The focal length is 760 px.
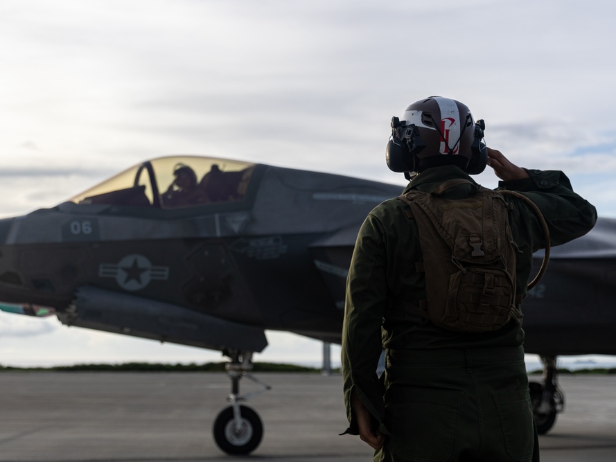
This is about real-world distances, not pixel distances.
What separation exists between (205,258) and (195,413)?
6337mm

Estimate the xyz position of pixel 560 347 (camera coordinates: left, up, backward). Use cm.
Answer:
(-264, -122, -793)

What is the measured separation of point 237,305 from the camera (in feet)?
24.8

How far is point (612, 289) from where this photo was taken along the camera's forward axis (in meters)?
7.60

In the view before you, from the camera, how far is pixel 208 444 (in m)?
9.09

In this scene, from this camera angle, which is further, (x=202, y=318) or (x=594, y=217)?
(x=202, y=318)

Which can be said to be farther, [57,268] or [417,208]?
[57,268]

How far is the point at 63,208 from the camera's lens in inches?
302

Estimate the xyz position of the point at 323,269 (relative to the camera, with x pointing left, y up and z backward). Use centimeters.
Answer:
(-15, -38, -740)

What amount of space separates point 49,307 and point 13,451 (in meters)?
2.12

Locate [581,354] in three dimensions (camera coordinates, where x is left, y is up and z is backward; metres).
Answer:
(-3.20, -1.45, -8.86)

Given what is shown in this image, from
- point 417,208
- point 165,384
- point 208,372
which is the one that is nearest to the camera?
point 417,208

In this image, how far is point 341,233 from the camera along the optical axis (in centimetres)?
751

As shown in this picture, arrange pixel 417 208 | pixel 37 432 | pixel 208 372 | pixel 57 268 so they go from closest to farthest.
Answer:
pixel 417 208, pixel 57 268, pixel 37 432, pixel 208 372

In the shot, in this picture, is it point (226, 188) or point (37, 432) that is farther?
point (37, 432)

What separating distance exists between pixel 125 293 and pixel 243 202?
1.46m

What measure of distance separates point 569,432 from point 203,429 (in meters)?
5.26

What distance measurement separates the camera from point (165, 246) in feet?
24.4

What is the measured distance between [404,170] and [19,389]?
58.6ft

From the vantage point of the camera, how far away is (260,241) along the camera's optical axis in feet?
24.5

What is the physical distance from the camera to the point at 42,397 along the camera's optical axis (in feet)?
53.6

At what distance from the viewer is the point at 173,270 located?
7469 millimetres

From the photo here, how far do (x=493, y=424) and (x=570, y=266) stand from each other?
5.39 metres
